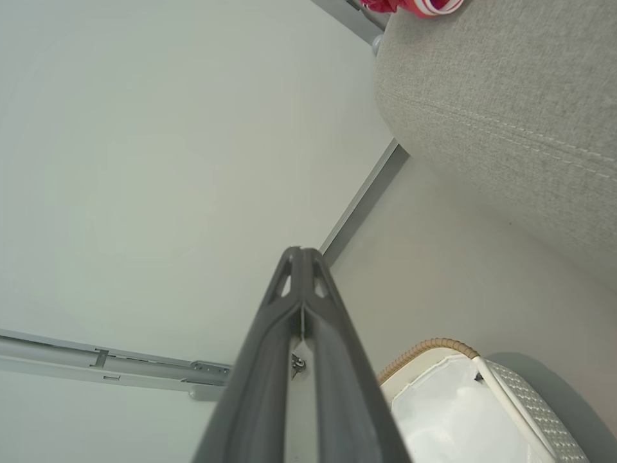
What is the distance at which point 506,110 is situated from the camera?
0.665 feet

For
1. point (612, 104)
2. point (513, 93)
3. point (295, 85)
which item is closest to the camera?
point (612, 104)

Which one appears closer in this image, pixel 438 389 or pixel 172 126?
pixel 438 389

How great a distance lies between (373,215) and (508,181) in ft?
1.987

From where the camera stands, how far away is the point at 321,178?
0.730 m

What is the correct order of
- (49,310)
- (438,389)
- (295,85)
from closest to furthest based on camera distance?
(438,389) → (295,85) → (49,310)

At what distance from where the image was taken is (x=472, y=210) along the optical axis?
58.3 centimetres

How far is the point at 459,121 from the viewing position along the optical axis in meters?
0.246

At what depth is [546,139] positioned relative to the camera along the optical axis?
0.593 ft

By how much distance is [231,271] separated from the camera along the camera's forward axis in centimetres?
80.7

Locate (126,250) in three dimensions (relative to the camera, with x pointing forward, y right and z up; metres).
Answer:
(0.706, -0.422, -0.045)

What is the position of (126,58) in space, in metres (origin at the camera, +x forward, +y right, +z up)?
(0.520, -0.315, 0.301)

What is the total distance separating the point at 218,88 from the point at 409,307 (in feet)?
1.838

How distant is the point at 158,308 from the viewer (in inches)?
32.03

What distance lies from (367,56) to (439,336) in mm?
539

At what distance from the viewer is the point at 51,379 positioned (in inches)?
26.09

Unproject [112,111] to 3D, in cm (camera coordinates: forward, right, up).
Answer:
(55.6, -36.3, 22.2)

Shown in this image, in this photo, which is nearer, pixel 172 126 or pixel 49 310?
pixel 172 126

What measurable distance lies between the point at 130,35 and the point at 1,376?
0.752m

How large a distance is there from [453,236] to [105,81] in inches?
27.25

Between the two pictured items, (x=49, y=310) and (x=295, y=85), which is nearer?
(x=295, y=85)

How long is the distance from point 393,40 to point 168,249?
0.630 meters

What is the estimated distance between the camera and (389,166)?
2.620 ft
